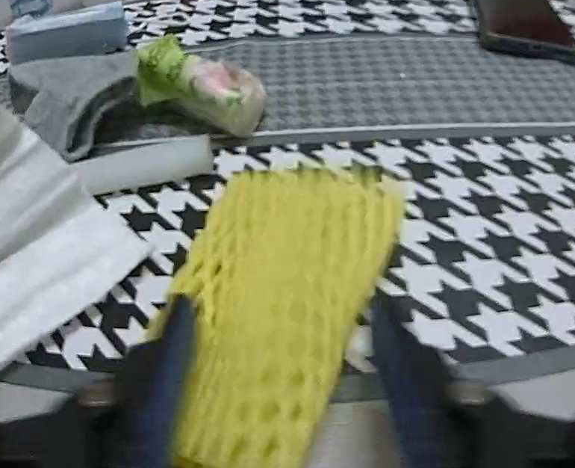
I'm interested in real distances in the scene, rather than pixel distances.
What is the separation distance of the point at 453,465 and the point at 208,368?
0.078 meters

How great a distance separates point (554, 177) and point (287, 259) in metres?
0.136

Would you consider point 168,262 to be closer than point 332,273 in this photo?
No

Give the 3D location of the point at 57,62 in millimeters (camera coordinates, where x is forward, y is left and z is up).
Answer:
(226, 133, 96)

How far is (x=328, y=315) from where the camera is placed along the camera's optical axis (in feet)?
0.452

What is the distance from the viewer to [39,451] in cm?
6.6

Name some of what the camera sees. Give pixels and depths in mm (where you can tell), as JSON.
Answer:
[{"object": "yellow foam net", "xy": [289, 308]}, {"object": "blue pack", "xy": [69, 35], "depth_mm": 275}, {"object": "phone", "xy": [520, 13], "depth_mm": 293}]

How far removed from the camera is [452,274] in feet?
0.525

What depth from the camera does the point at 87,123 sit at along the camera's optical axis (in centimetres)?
21.1

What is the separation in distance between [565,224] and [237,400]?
150mm

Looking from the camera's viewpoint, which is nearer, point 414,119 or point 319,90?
point 414,119

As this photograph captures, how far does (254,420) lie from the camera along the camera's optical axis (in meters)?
0.116

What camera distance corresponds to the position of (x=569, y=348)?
0.134m

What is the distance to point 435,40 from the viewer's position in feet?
0.936

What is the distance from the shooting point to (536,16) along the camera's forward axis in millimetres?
290

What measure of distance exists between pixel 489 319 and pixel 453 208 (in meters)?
0.054

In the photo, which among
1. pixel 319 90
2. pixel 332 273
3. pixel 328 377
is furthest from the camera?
pixel 319 90

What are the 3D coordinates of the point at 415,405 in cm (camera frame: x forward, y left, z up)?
(8.4, -2.5, -3.4)
